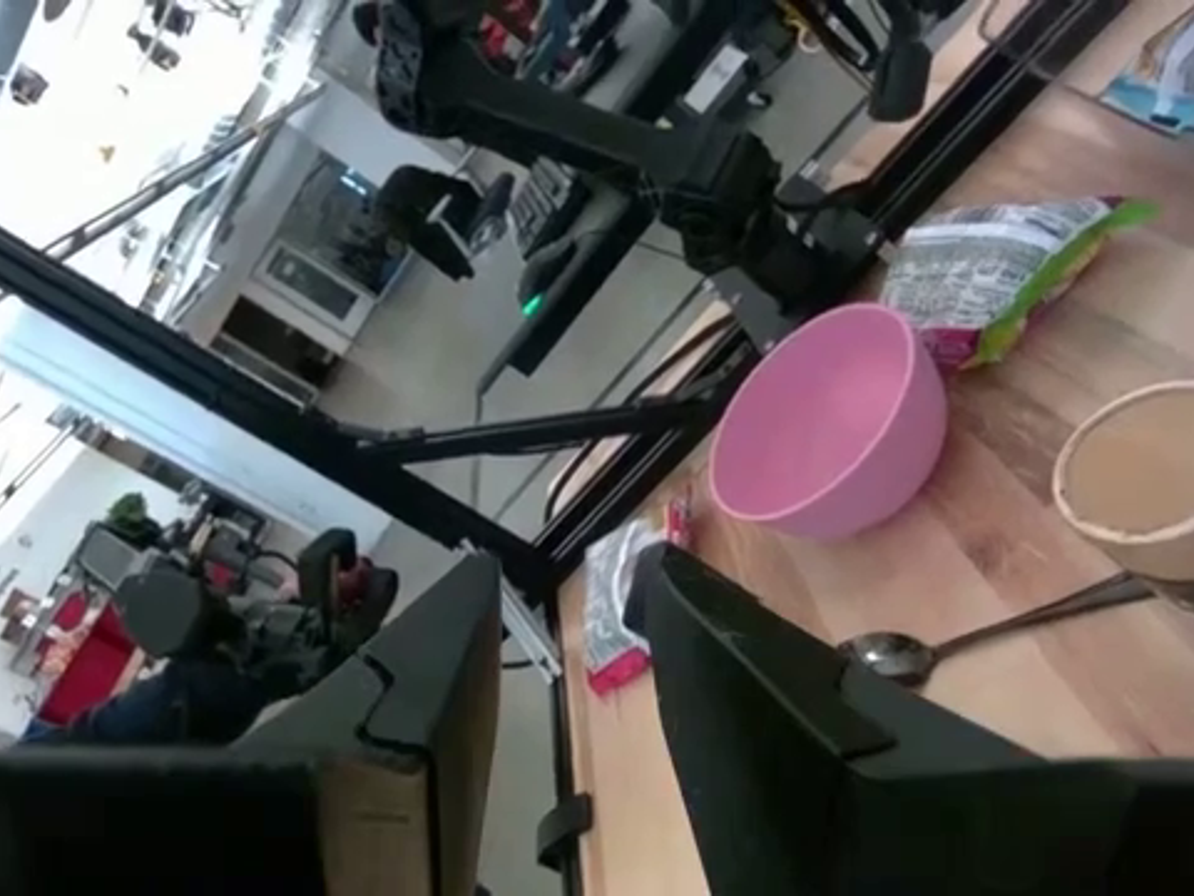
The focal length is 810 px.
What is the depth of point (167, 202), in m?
4.349
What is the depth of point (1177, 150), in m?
0.439
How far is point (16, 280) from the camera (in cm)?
61.7
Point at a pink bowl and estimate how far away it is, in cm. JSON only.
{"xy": [839, 424], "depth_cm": 52.0}
